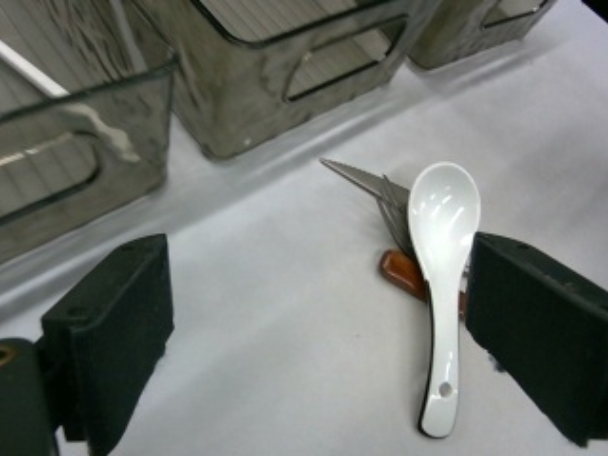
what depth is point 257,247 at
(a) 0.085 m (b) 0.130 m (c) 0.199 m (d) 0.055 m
c
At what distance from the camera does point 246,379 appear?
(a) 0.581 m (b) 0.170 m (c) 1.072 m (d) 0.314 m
b
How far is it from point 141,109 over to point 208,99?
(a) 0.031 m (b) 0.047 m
b
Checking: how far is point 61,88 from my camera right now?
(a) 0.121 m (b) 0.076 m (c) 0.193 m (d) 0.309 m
c
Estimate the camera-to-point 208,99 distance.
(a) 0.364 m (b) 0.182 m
b
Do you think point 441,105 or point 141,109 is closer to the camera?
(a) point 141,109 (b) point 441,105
a
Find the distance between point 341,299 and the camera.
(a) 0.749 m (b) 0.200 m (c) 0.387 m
b
